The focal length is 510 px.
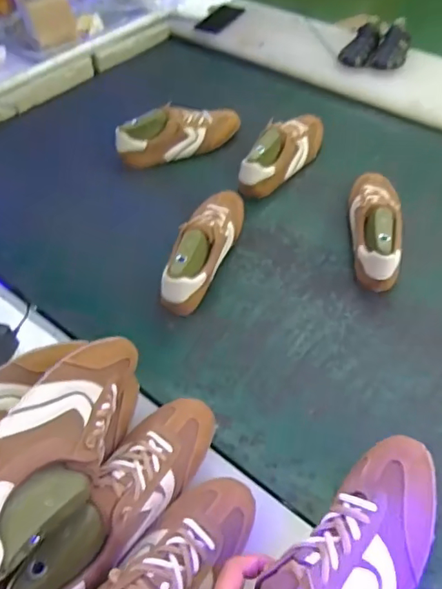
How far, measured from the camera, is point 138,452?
54.9 cm

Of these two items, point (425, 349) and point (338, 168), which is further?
point (338, 168)

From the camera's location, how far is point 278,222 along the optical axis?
921 mm

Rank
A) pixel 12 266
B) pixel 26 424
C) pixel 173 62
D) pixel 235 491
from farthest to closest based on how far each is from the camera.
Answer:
pixel 173 62 → pixel 12 266 → pixel 235 491 → pixel 26 424

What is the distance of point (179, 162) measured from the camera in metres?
1.042

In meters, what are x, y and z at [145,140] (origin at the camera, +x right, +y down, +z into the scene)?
(-0.149, -0.304, 0.988)

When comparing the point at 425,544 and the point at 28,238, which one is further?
the point at 28,238

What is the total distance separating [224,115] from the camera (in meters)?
1.059

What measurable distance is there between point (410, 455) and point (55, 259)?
66.4 centimetres

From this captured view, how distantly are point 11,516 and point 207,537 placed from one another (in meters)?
0.187

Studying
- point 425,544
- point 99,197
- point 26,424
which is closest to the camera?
point 425,544

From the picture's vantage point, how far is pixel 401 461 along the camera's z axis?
1.356 ft

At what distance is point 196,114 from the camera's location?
3.363ft

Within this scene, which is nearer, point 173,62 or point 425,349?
point 425,349

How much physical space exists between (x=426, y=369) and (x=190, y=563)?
431mm

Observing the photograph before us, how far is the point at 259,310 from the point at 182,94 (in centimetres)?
66.5

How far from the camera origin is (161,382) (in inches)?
27.25

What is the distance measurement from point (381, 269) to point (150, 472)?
46.1 cm

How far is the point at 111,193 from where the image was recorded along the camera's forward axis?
0.978 metres

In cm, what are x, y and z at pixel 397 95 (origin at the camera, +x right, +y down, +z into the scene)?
(39.7, -45.0, 112.0)

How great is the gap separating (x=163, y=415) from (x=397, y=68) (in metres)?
1.009

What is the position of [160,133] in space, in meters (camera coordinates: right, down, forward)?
(-0.121, -0.320, 0.996)

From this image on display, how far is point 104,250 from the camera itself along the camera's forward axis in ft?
2.847
